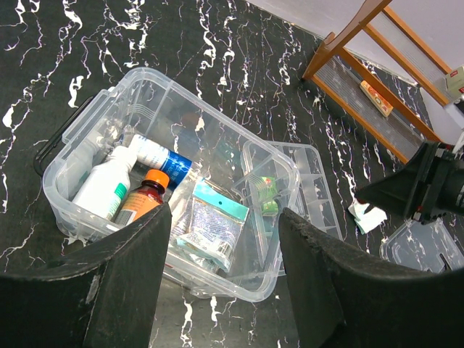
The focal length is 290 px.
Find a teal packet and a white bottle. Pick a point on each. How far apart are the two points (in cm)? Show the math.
Teal packet: pixel (218, 217), depth ≈ 34.6 cm
White bottle: pixel (102, 192), depth ≈ 29.5 cm
Difference across the image ≈ 12.4 cm
Depth difference = 34.6 - 29.5 = 5.1 cm
Distance = √(difference across the image² + depth difference²) = √(12.4² + 5.1²) = 13.4 cm
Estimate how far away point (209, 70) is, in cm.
49.4
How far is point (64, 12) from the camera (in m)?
0.405
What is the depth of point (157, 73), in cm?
28.8
